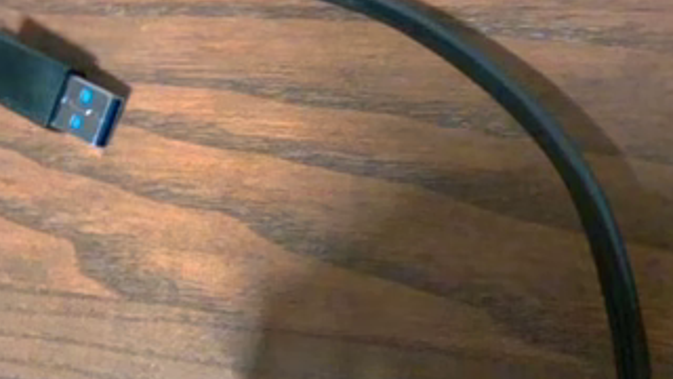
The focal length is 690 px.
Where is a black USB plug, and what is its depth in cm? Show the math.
Pixel: (22, 78)
Edge pixels: (26, 117), (55, 59)
Apparent size = sqrt((55 - 26)^2 + (117 - 59)^2) = 65 px
Actual size: about 1.5 cm
Depth = focal length * actual size / apparent size = 690 * 1.5 / 65 = 15.9 cm
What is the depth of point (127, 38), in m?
0.152
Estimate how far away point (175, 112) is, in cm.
14.6
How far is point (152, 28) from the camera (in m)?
0.150
